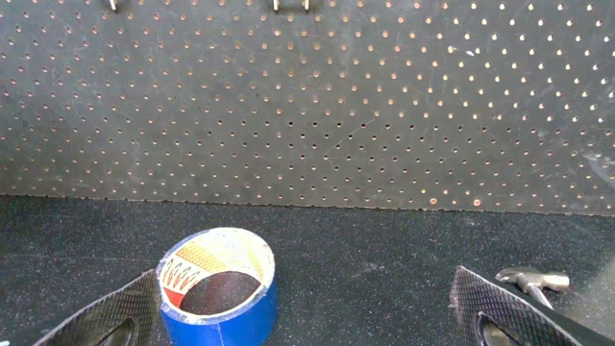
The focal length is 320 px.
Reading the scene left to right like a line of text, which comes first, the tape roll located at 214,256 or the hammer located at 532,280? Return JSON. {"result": "the tape roll"}
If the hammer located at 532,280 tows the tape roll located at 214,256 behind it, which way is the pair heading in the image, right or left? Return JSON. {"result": "right"}
